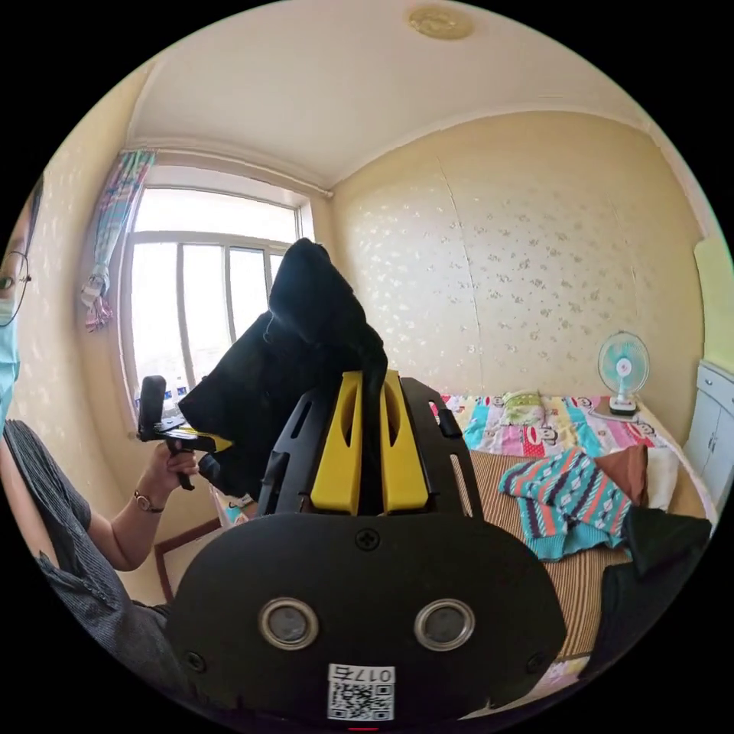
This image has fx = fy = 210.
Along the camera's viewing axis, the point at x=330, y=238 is 2.3 m out.
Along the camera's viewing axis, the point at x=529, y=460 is 0.7 m out.
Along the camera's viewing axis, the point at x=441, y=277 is 1.7 m out.
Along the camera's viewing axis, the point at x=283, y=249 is 2.0 m out.
